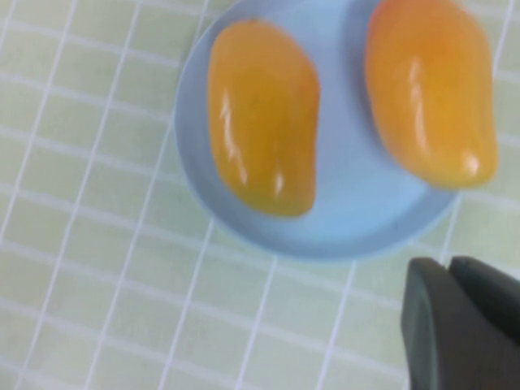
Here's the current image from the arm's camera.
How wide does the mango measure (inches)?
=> 2.5 in.
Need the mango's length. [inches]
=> 4.3 in.
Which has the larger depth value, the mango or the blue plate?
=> The blue plate.
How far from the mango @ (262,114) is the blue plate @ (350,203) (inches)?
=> 3.6 in.
